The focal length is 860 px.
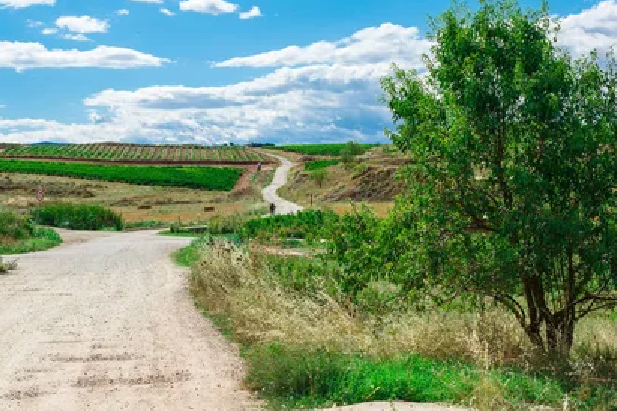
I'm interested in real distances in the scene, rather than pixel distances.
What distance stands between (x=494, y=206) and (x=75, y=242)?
29.6m

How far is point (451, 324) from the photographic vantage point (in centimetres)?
1110

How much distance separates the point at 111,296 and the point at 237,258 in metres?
3.09

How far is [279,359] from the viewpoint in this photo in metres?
10.1

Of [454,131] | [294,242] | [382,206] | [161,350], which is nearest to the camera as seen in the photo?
[454,131]

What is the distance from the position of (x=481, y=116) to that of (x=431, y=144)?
0.68 m

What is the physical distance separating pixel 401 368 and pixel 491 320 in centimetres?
218

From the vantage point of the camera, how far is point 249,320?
13153 mm

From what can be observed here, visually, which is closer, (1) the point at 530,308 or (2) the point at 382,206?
(1) the point at 530,308

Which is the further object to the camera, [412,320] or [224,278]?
[224,278]

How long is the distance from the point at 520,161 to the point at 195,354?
5079 millimetres

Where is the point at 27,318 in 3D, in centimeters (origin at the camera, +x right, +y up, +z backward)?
(-497, -201, -1497)

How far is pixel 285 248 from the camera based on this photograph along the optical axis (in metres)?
26.5

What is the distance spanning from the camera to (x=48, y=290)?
62.5 ft

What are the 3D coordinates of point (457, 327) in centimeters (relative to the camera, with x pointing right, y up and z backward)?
(187, -154, -1099)

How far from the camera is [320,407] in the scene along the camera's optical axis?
8.92 meters

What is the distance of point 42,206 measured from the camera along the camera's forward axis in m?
59.9

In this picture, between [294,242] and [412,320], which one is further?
[294,242]

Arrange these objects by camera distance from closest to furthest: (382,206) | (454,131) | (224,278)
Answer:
(454,131)
(224,278)
(382,206)

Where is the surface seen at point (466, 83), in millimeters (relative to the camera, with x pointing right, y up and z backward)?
(1889, 1471, -10399)

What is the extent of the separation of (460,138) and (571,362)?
2.87m

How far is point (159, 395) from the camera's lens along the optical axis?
9.58m

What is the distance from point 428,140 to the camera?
1063 centimetres
